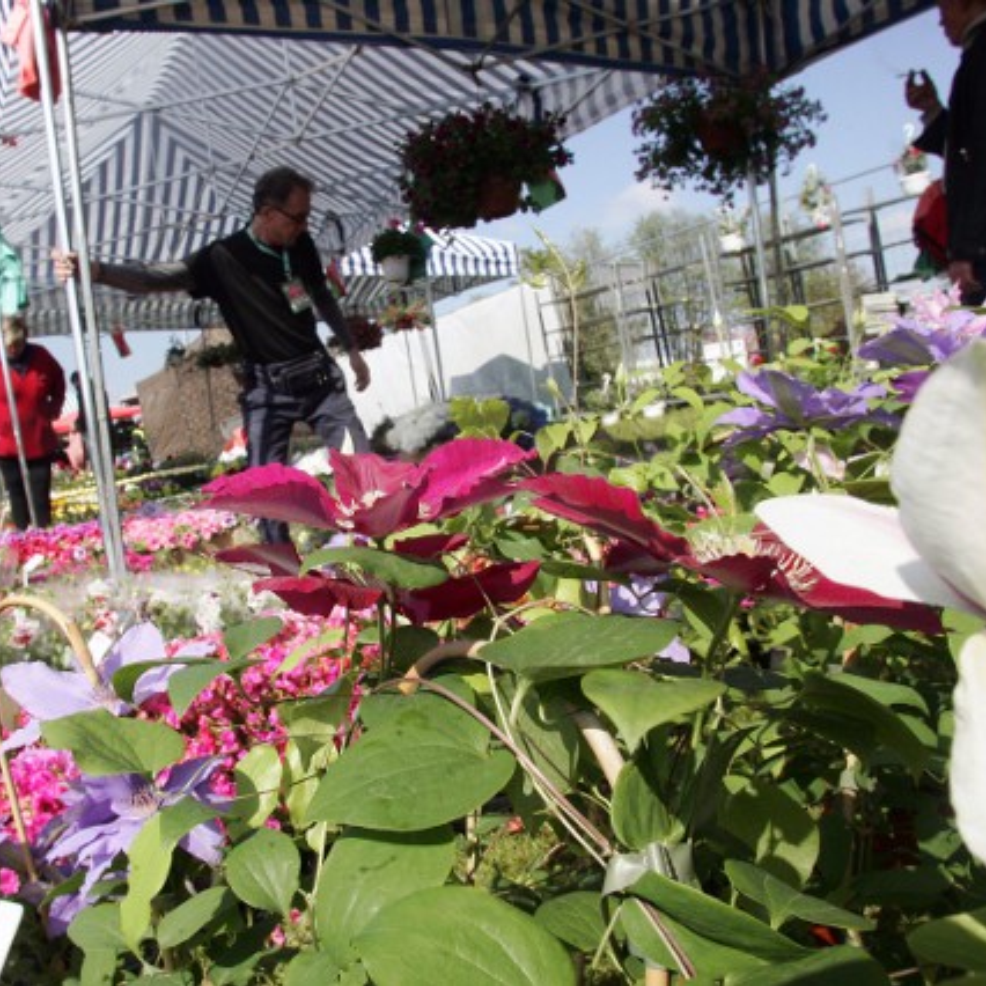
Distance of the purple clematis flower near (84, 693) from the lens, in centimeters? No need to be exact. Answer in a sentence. Along the camera's viewing axis, the purple clematis flower near (84, 693) is 68 cm out.
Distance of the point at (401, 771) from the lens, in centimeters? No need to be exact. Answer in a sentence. Along the camera's viewing axis, the point at (401, 771) is 48 cm out.
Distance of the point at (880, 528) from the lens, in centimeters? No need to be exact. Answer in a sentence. Along the camera's viewing axis, the point at (880, 528) is 41 cm out.
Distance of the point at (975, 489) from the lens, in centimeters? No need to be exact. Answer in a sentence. Along the camera's viewing axis, the point at (975, 489) is 36 cm out.
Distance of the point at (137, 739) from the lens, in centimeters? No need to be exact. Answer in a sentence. Along the camera's viewing axis, the point at (137, 739) is 57 cm out.
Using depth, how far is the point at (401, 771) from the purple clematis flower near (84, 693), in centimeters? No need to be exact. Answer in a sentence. The vector from the point at (401, 771) to the purple clematis flower near (84, 693) has a length of 25 cm.
